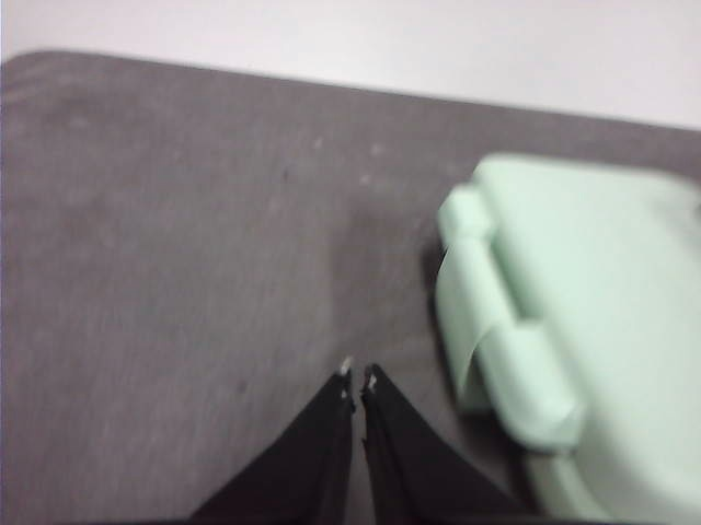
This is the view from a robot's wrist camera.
The spot at pixel [506, 258] is how far from the spot at pixel [202, 313]?
1. 184 millimeters
2. 108 millimeters
1.
The spot at pixel [138, 387] is how far from the spot at pixel [338, 279]?
1. 147 millimeters
2. 70 millimeters
3. 16 millimeters
4. 34 millimeters
1.
The spot at pixel [194, 319] is how far from the spot at pixel [458, 103]?
1. 514 millimeters
2. 1042 millimeters
1.
How far does the camera sit from the spot at pixel [458, 103]?
1. 1826 millimeters
2. 682 millimeters
3. 1116 millimeters
2.
Tell me the distance from the camera to the spot at pixel [136, 463].
1. 437 millimeters
2. 120 millimeters
3. 229 millimeters
4. 63 millimeters
3.
